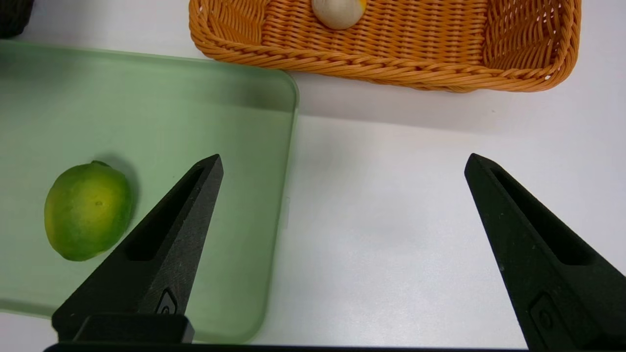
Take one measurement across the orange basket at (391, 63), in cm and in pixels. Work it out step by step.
Physical size ≈ 28.7 cm
Edge pixels: (196, 46), (579, 46)
Size in pixels = 579 - 196 = 383 px
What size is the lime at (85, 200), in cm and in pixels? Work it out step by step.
Physical size ≈ 7.8 cm
Edge pixels: (74, 167), (102, 252)
Size in pixels = sqrt((102 - 74)^2 + (252 - 167)^2) = 89 px
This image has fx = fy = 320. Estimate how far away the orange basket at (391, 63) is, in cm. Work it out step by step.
Distance = focal length * physical size / size in pixels = 320 * 28.7 / 383 = 24.0 cm
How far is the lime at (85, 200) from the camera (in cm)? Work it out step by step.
Distance = focal length * physical size / size in pixels = 320 * 7.8 / 89 = 28.0 cm
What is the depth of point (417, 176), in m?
0.310
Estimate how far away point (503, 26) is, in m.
0.295
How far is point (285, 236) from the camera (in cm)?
30.5
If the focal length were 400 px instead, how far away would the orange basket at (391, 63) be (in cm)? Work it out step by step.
Distance = focal length * physical size / size in pixels = 400 * 28.7 / 383 = 30.0 cm
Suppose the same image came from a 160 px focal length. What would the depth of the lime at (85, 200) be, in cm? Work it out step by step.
Distance = focal length * physical size / size in pixels = 160 * 7.8 / 89 = 14.0 cm
